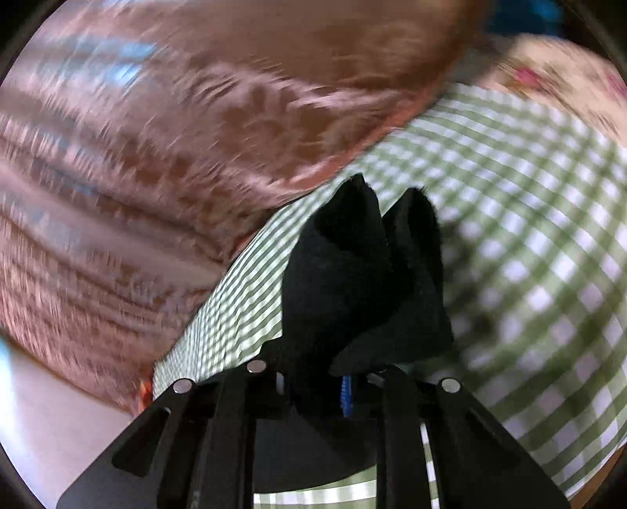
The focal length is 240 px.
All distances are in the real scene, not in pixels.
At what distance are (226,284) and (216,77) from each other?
44.2 centimetres

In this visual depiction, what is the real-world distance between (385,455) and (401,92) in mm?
386

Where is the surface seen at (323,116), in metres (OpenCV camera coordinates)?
(0.015, -0.209, 0.298)

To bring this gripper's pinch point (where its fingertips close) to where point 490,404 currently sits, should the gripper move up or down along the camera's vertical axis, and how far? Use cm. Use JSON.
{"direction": "down", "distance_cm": 5.3}

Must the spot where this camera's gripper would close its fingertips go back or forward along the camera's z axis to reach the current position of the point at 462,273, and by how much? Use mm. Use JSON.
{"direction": "forward", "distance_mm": 30}

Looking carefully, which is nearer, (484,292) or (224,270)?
(484,292)

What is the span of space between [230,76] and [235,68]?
1.5cm

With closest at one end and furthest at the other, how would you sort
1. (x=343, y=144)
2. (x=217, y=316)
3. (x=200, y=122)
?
1. (x=200, y=122)
2. (x=343, y=144)
3. (x=217, y=316)

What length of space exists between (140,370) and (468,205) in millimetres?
1241

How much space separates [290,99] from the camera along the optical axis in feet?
0.903

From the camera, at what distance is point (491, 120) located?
6.89 inches

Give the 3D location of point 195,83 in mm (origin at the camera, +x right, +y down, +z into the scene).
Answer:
(-160, -244, 231)

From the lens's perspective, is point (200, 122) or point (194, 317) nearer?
point (200, 122)

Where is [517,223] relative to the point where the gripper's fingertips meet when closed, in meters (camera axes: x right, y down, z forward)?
(0.154, -0.066, 0.002)

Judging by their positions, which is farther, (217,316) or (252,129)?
(217,316)

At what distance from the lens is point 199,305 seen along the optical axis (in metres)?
0.650

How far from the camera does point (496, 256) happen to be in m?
0.140

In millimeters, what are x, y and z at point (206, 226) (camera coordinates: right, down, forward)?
(-243, -82, 510)

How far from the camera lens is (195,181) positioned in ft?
1.271

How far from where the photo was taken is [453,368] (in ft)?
0.439

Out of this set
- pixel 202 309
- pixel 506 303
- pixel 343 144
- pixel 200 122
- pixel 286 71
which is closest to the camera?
pixel 506 303

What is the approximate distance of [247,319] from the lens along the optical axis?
0.400 m

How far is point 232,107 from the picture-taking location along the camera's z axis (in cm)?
26.4

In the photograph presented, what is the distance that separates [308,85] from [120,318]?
2.580 ft

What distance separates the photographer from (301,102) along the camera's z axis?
0.917 ft

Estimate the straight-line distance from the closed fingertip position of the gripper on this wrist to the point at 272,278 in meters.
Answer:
0.274

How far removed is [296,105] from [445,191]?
8.91 inches
